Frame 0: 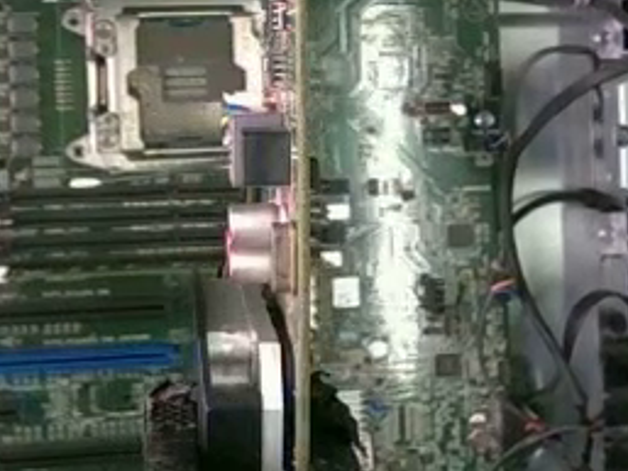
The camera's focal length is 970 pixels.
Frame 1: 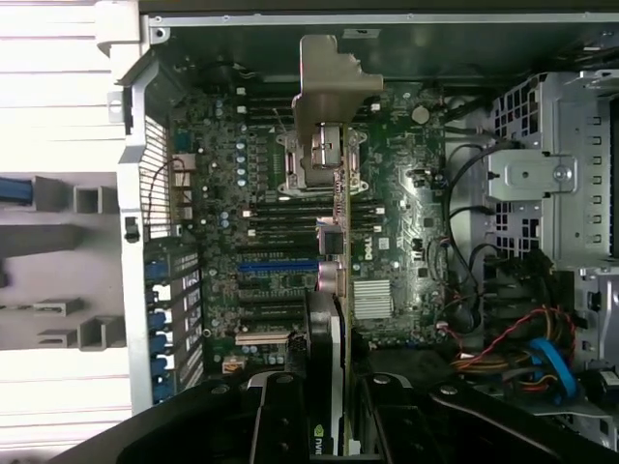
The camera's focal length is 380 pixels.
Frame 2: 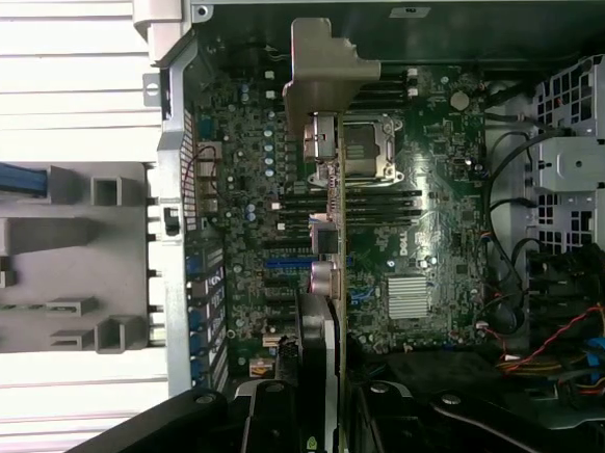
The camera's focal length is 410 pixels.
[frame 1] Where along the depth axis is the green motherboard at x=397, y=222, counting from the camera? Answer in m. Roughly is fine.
0.44 m.
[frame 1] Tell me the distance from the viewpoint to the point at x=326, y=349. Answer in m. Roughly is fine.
0.13 m.
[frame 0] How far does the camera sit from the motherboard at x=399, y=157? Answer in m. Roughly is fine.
0.43 m.
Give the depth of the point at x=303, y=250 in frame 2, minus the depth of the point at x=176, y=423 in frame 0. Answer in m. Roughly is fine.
0.29 m.
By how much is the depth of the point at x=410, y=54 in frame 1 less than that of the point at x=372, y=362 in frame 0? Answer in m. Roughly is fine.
0.08 m.
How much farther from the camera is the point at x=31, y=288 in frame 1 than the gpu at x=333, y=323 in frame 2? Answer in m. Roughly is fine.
0.31 m.
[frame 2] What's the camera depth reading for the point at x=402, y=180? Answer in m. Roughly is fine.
0.44 m.
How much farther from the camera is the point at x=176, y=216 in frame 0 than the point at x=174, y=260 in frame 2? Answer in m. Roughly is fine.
0.12 m.
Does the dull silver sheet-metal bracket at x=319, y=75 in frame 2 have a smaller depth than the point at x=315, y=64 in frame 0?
Yes.
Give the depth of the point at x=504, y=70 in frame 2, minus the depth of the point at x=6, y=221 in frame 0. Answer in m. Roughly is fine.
0.06 m.
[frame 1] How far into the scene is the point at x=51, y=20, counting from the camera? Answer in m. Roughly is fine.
0.44 m.
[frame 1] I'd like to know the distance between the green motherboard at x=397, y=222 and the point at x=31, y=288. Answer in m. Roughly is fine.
0.43 m.
